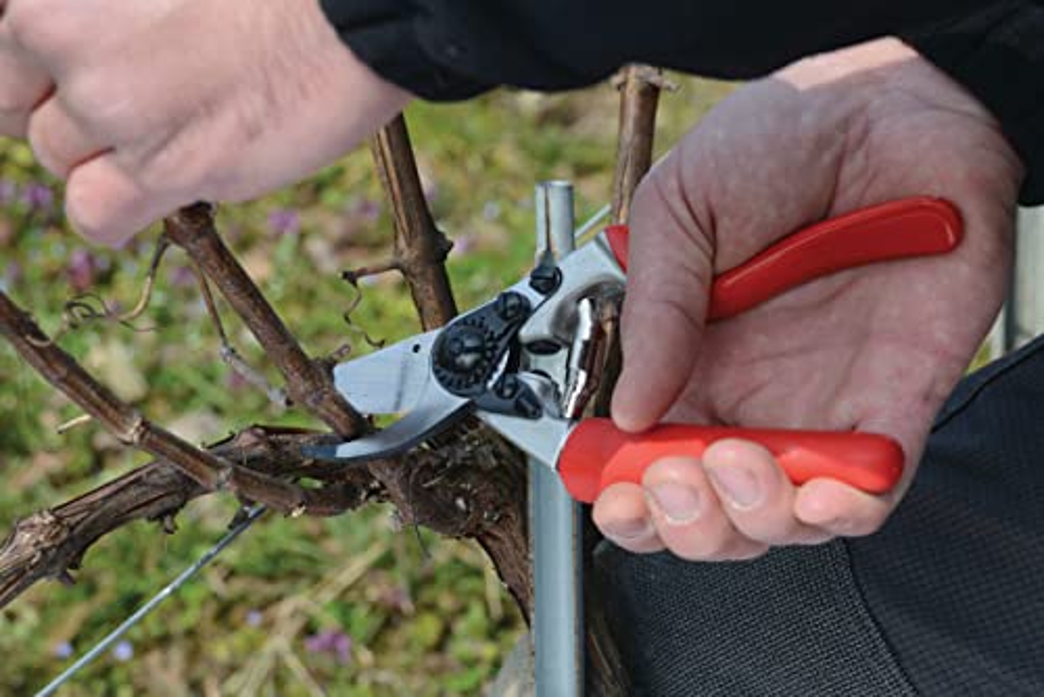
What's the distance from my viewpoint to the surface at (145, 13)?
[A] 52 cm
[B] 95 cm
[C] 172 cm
A
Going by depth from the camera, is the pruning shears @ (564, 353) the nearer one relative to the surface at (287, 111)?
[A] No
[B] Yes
A
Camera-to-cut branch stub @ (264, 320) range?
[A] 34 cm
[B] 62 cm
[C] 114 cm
B
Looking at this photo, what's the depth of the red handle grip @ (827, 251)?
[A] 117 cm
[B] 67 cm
B
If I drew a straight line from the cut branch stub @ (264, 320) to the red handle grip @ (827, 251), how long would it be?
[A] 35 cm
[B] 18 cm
B
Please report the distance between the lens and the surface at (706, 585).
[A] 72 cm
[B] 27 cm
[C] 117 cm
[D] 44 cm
A
